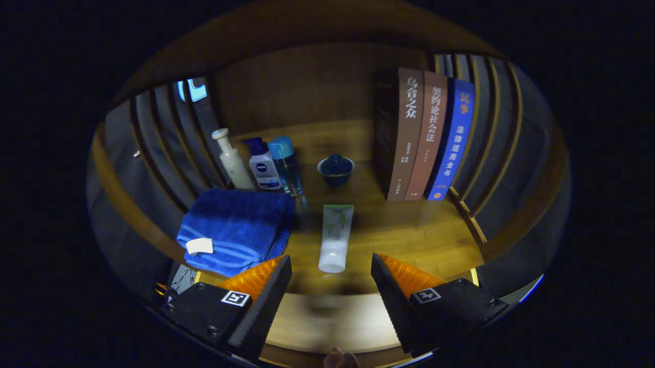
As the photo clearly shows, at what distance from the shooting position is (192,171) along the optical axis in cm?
25.0

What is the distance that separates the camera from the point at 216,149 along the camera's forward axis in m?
0.317

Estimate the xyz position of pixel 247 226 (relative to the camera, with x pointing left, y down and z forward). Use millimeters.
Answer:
(117, 58, 210)

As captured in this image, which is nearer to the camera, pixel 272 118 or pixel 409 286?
pixel 409 286

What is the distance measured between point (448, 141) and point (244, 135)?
1.468ft

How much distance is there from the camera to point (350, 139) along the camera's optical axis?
385mm

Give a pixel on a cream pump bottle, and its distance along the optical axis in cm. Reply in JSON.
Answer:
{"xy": [231, 161], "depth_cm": 28.3}

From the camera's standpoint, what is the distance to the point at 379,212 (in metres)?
0.288

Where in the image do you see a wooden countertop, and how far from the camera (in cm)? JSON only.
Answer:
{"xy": [410, 235], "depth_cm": 23.9}

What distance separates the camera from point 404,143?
0.717ft

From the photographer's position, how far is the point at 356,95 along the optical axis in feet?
0.993

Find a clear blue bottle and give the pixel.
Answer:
(285,165)

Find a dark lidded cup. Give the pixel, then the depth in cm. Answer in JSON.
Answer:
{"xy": [335, 169], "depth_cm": 32.1}

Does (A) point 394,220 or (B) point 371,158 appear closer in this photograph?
(A) point 394,220

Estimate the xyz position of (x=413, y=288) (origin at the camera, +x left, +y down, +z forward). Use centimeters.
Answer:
(-4.9, 6.7, 7.5)

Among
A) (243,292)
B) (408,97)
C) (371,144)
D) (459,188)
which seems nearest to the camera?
(243,292)

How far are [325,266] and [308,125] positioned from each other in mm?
332

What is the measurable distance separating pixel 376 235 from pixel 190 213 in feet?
1.019

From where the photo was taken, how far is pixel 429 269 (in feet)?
0.610

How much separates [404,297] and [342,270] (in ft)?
0.466

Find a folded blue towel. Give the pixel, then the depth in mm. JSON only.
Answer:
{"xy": [236, 230], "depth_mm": 204}

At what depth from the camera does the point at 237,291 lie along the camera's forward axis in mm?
71
